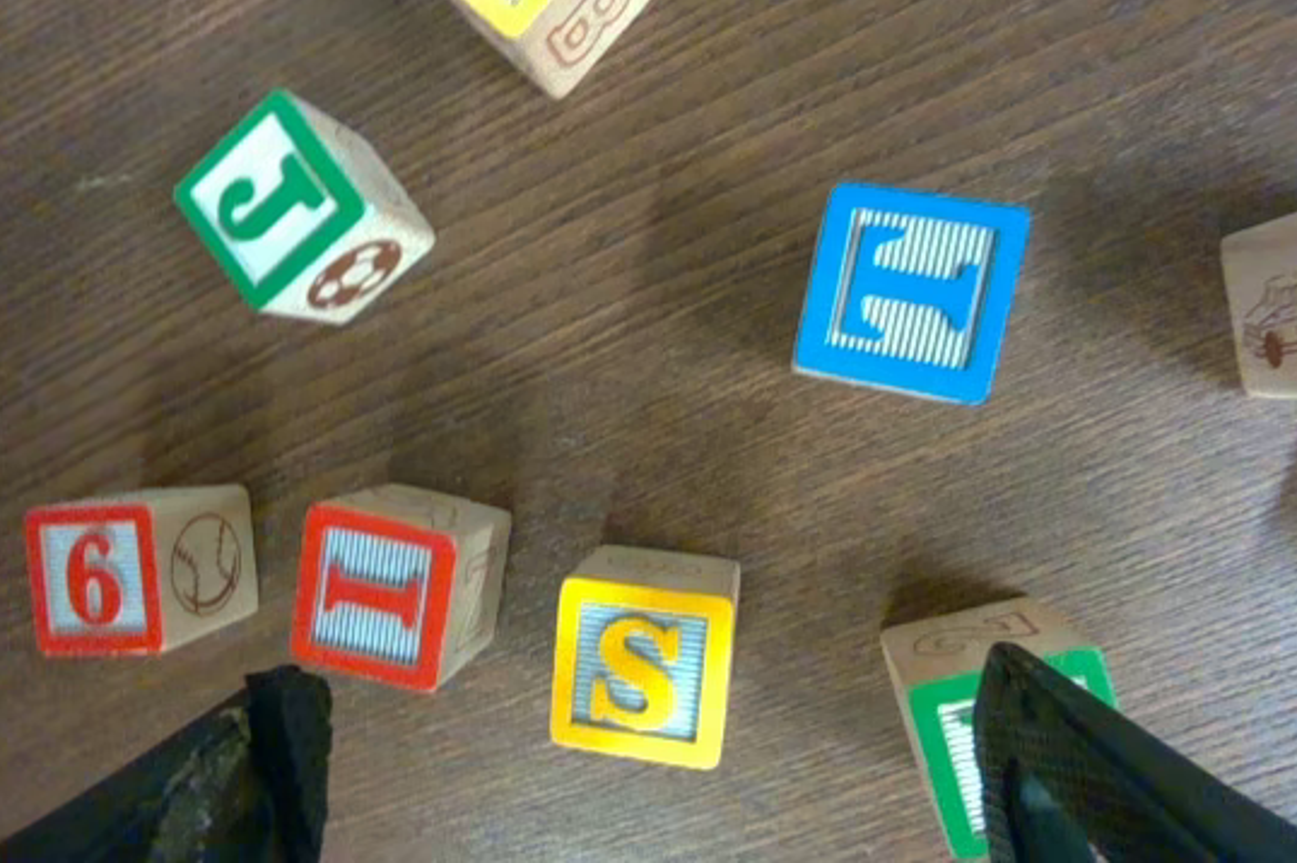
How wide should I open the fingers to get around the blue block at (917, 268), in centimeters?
3.0 cm
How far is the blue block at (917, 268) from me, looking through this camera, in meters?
0.123 m
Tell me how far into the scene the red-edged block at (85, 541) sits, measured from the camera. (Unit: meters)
0.156 m
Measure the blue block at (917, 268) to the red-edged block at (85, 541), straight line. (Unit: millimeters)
165 mm
